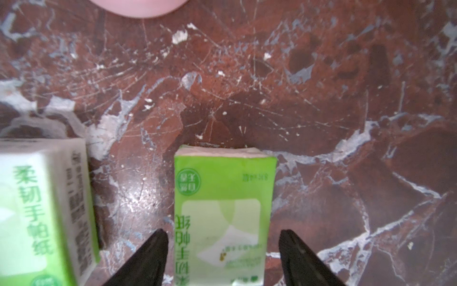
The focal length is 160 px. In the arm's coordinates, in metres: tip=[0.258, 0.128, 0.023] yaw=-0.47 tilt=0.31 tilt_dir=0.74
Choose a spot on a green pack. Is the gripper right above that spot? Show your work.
Green pack: at (224, 180)
Going straight down, the gripper lands at: (224, 235)
Offset right in the picture ≈ -0.002 m
Offset up in the picture ≈ 0.036 m
Picture right, in the arm's axes = (cos(yaw), sin(yaw)) = (cos(-0.47), sin(-0.47)) = (0.892, -0.453)
Picture up, in the arm's axes = (-sin(yaw), cos(yaw)) = (0.453, 0.892)
Move = offset right × picture right + offset up × picture up = -0.002 × (0.892, -0.453) + 0.036 × (0.453, 0.892) = (0.015, 0.033) m
New position = tip + move = (0.258, 0.128) + (0.015, 0.033) = (0.273, 0.161) m
Length of the move = √(0.015² + 0.033²) = 0.036 m
Lined up (within 0.02 m)? 0.036 ≥ 0.02, so no
